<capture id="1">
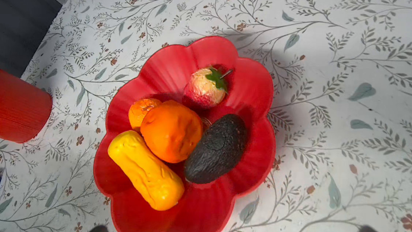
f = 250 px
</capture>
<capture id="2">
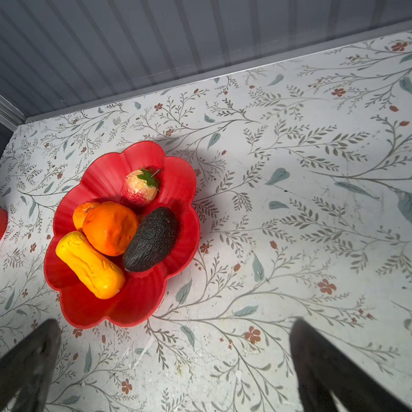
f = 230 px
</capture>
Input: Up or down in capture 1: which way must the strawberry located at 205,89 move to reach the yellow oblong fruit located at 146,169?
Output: Down
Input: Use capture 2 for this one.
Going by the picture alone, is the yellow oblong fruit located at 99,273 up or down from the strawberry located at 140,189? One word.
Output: Down
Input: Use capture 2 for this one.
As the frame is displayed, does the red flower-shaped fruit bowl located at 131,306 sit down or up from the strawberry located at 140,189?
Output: Down
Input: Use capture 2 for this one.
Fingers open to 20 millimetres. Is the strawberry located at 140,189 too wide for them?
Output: Yes
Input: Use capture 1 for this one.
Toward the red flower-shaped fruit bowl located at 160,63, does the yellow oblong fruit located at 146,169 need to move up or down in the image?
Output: Up
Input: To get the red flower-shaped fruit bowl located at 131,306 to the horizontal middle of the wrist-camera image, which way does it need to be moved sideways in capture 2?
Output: Right
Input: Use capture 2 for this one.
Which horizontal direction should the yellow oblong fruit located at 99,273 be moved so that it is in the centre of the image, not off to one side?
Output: Right
